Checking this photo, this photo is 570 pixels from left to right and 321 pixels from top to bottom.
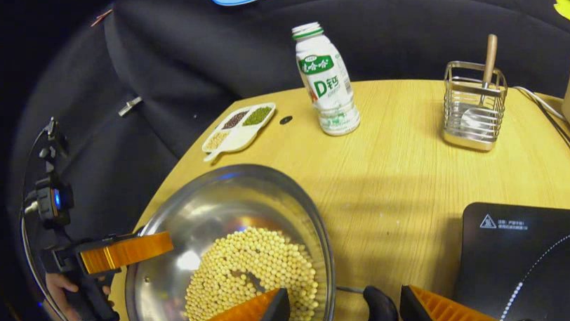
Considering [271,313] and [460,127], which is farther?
[460,127]

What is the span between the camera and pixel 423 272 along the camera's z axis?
0.147 metres

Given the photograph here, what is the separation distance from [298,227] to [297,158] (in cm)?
15.6

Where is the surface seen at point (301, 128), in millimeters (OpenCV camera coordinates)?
(28, -66, 414)

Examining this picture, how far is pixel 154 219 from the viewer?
254mm

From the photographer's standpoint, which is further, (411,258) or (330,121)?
(330,121)

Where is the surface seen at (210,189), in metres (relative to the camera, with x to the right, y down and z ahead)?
(-0.092, 0.036, 0.265)

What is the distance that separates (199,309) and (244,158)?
0.292 meters

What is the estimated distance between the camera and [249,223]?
0.842ft

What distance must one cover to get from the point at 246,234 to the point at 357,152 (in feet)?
0.631

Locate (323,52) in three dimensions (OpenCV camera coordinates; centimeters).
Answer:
(4.0, -16.4, 26.5)

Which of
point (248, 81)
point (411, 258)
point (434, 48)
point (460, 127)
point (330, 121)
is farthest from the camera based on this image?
point (248, 81)

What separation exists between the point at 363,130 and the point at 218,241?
0.912 ft

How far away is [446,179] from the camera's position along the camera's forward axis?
209 millimetres

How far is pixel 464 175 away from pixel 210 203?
1.020 ft

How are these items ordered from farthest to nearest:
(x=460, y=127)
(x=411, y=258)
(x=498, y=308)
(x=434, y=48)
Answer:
(x=434, y=48)
(x=460, y=127)
(x=411, y=258)
(x=498, y=308)

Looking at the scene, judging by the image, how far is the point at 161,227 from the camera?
25.5 cm

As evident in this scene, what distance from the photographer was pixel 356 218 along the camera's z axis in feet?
0.742

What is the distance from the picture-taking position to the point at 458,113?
210 mm

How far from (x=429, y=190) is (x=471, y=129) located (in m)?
0.110

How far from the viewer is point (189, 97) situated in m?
0.727

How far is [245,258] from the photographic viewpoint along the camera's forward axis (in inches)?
9.05

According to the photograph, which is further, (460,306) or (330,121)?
(330,121)
